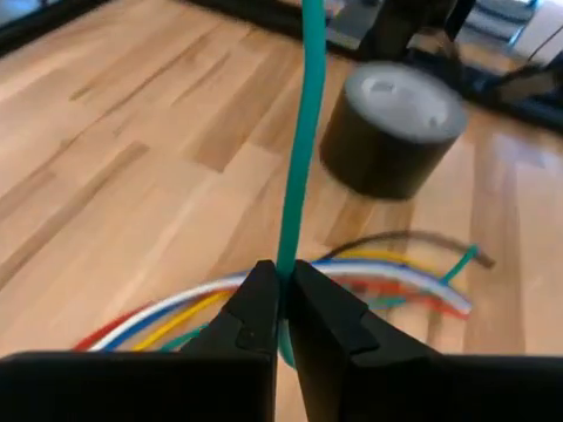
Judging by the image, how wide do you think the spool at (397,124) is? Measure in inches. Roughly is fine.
4 inches.

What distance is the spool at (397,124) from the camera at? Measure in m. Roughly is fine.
0.29 meters.

